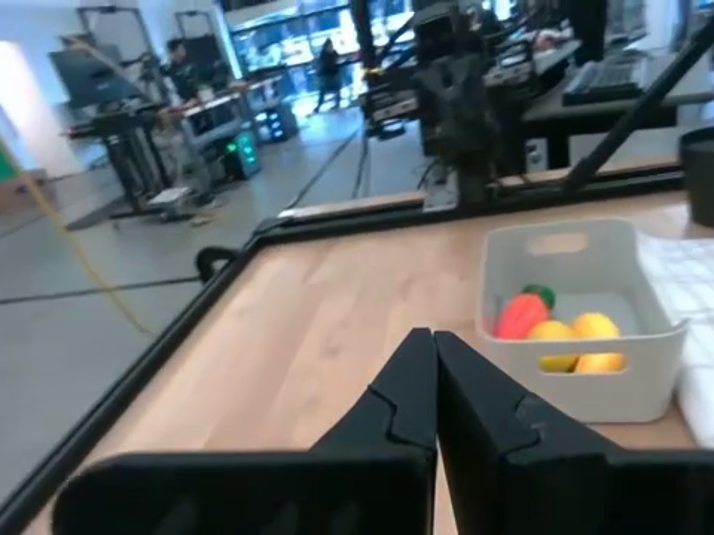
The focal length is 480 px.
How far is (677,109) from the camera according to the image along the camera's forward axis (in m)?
0.826

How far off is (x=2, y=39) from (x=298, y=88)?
270.0 centimetres

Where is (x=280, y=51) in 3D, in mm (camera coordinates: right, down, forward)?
(-704, -2017, 4567)

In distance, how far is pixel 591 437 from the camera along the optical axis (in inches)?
2.32

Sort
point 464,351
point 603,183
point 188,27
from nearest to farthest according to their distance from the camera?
point 464,351, point 603,183, point 188,27

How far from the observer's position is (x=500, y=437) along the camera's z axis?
0.061 m

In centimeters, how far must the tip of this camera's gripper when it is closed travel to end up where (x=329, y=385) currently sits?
35.2

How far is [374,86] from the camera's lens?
53.4cm

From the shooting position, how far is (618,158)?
0.759 metres

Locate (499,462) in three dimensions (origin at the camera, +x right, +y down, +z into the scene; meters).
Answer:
(0.018, 0.025, 0.060)

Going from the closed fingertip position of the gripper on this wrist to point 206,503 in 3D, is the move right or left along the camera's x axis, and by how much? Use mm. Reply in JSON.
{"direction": "left", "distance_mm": 30}

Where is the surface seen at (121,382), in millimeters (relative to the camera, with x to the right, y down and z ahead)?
(-238, 117, 505)

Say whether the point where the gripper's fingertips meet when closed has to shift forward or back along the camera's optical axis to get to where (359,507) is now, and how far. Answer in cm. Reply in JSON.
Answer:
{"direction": "back", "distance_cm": 7.2}

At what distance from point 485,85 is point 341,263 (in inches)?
12.16

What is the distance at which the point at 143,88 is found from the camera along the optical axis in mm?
4030

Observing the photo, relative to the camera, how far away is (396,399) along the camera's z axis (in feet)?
0.236

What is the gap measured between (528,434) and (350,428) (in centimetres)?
2.3

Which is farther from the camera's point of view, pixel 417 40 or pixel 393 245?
pixel 393 245

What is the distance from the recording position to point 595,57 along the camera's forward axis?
4.462 feet

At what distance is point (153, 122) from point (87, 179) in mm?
1857

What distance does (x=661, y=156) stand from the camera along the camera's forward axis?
2.388 feet

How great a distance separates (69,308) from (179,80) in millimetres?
2279

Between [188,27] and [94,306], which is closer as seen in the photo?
[94,306]

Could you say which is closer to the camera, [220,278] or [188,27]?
[220,278]

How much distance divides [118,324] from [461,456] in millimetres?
2762

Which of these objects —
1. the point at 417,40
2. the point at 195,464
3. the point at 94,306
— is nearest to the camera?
the point at 195,464

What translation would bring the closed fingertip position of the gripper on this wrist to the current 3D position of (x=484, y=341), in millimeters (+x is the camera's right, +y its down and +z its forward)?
(68, 30, 214)
